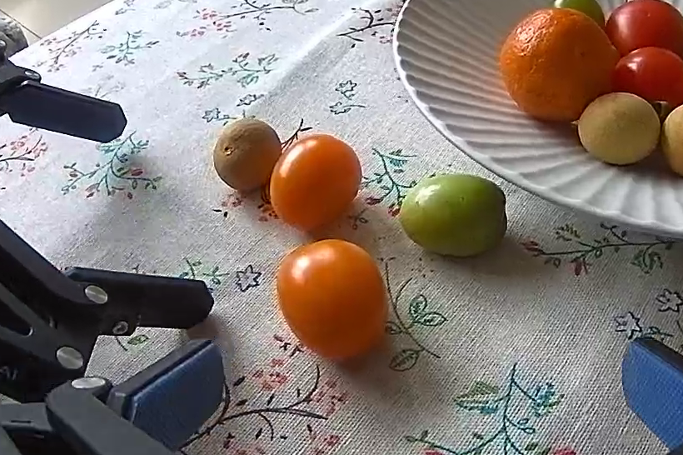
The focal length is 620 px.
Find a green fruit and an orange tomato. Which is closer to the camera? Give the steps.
Green fruit: pixel (448, 214), depth ~ 19.1 cm
Orange tomato: pixel (327, 286), depth ~ 16.8 cm
Comparison: 16.8 < 19.1
Answer: orange tomato
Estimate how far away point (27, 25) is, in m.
1.07
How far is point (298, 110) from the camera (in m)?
0.27
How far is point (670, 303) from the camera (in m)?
0.18
